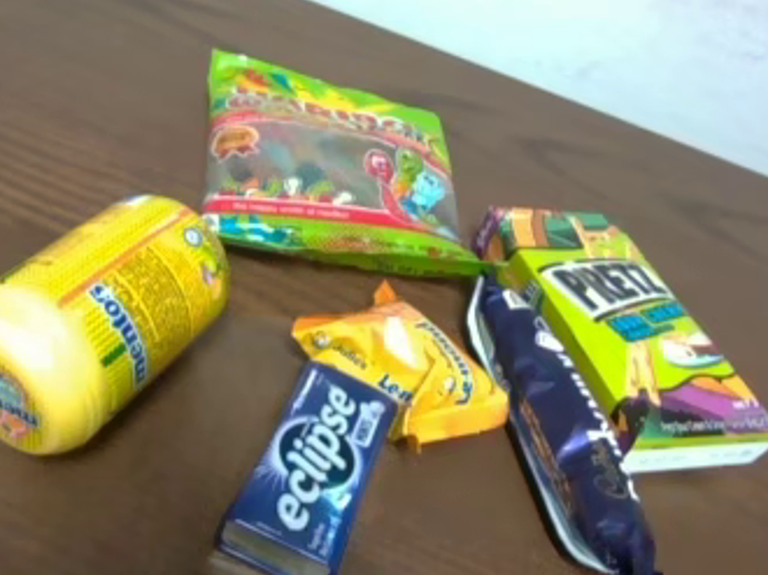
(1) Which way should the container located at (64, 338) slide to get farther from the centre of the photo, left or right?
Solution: left
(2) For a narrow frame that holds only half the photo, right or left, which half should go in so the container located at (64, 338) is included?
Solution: left
